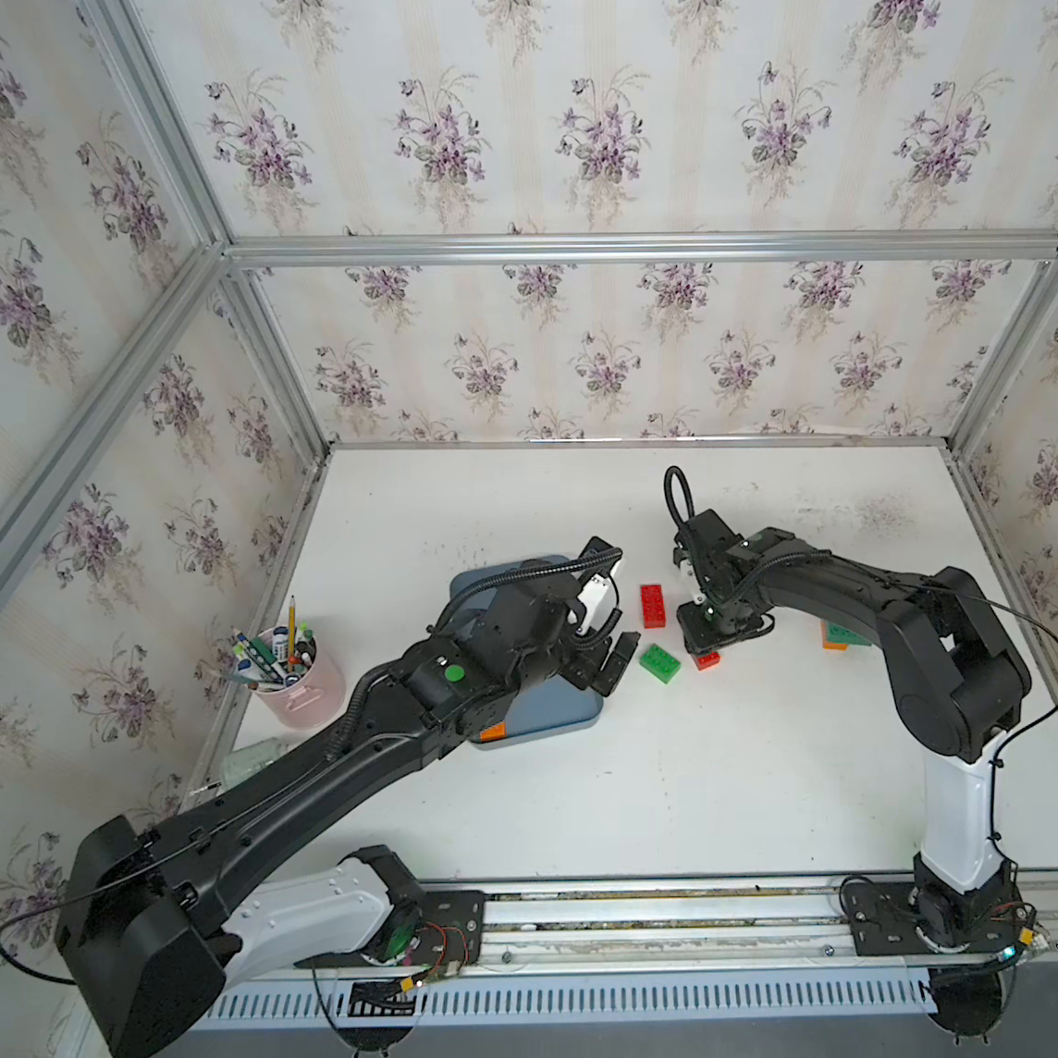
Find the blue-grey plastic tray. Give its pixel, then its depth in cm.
(547, 704), 91.1 cm
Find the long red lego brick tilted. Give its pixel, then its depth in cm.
(653, 602), 100.7 cm
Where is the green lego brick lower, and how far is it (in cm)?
(656, 660), 94.4 cm
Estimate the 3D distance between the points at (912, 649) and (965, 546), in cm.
68.4
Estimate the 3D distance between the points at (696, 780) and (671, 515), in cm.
33.8
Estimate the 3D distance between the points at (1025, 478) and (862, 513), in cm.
26.6
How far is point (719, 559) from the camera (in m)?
0.742
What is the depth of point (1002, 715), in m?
0.545
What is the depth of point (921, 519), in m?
1.136
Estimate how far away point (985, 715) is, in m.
0.527
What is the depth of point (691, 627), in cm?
87.2
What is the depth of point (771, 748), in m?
0.888
